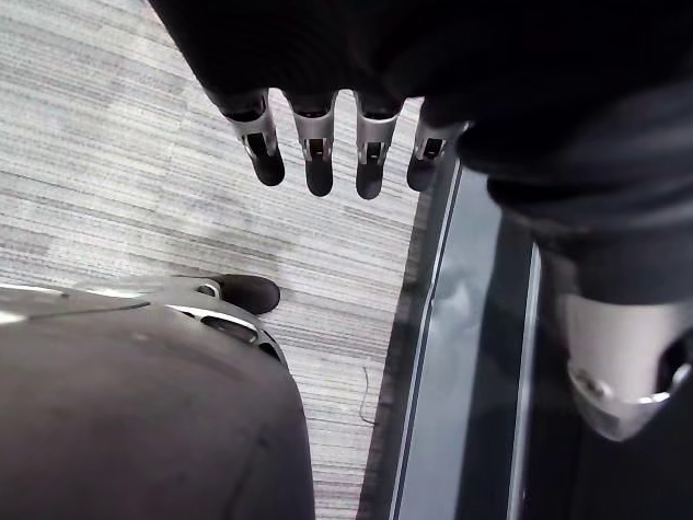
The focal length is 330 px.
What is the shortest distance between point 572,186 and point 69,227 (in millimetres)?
652

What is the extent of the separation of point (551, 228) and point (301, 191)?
1.870ft

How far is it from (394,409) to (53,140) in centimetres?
68.5

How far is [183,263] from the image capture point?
553 mm

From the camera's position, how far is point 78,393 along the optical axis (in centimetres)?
9.0

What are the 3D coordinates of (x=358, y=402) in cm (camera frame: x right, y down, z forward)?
(2.3, 25.9, 59.7)

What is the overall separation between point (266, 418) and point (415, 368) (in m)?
0.399

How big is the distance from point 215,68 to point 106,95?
2.051 feet

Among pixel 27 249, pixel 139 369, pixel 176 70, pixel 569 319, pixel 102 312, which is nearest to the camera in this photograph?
pixel 569 319

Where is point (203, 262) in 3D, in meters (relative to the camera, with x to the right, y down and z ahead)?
(-0.236, 0.004, 0.560)

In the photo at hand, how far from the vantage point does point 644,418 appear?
3.37 inches

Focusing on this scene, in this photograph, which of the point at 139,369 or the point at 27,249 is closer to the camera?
the point at 139,369

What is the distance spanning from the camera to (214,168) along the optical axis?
57.9 cm

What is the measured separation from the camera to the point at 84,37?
55.2cm

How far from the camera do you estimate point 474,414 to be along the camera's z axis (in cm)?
50.5

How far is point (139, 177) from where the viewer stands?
0.551 metres

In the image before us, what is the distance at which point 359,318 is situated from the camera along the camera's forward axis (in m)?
0.614

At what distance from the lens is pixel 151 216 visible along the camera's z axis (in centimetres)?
55.0

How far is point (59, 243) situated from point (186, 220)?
0.583ft

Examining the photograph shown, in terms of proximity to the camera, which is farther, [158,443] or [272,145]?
[272,145]

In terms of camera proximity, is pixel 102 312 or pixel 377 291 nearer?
pixel 102 312

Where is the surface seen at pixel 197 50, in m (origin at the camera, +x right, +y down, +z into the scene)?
(-0.032, -0.046, 0.076)

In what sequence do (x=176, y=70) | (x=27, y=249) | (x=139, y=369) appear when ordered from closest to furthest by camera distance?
(x=139, y=369)
(x=27, y=249)
(x=176, y=70)
